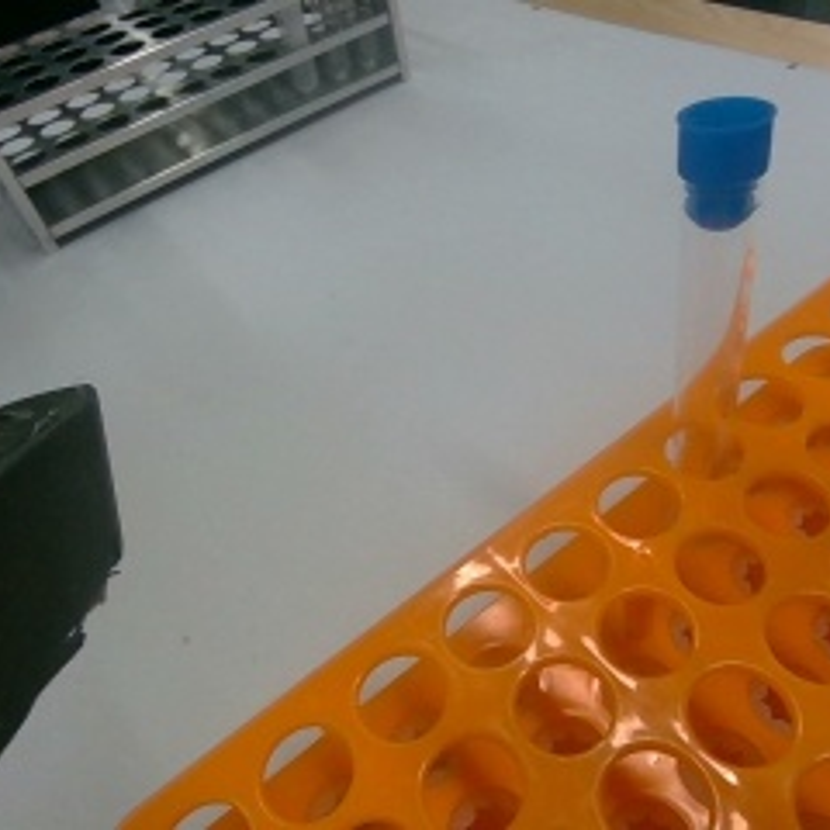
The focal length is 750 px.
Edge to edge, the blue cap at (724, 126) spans 0.014 m.
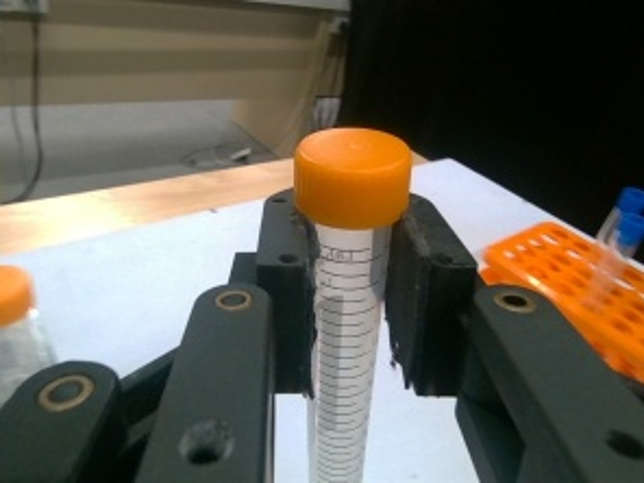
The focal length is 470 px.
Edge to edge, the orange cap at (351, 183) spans 0.022 m.
